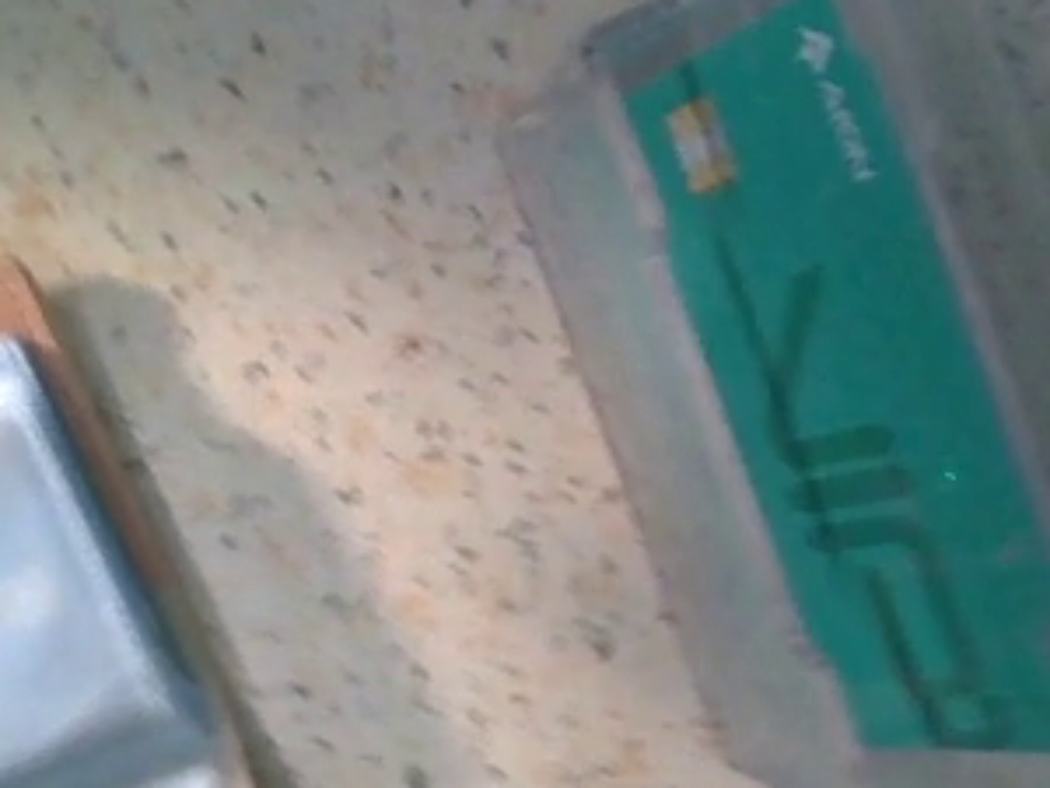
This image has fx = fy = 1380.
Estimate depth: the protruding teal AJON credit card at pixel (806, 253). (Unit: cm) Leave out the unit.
16.6
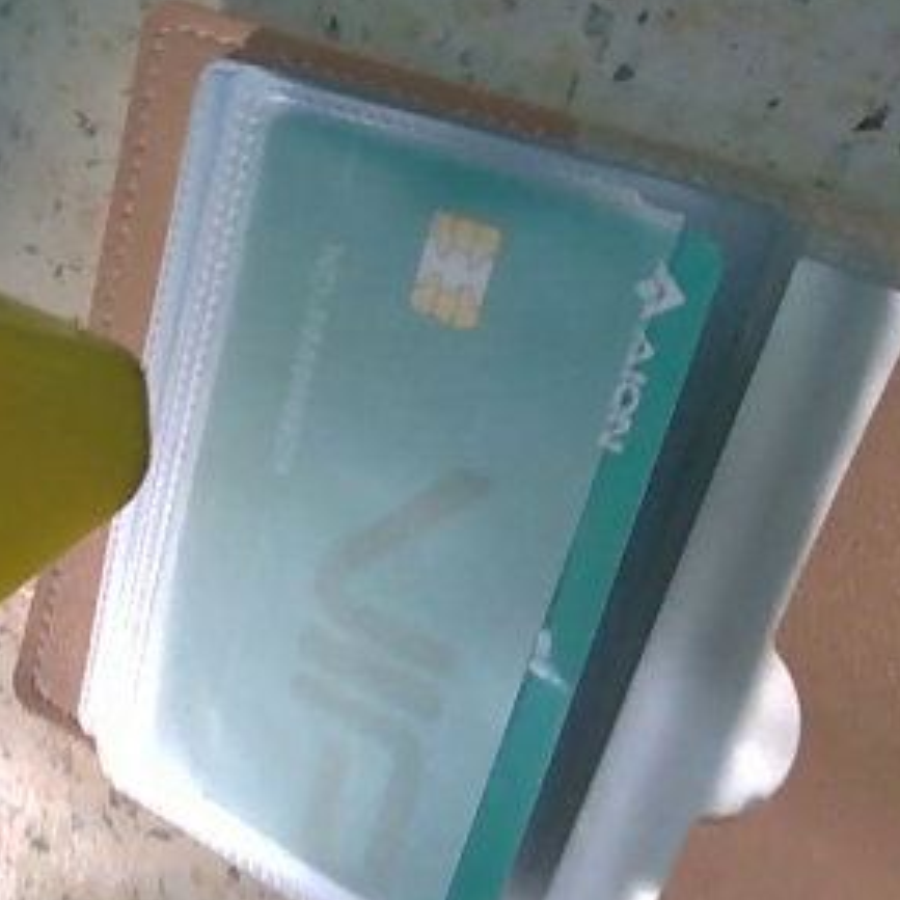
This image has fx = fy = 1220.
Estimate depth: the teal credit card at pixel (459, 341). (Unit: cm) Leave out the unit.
13.1
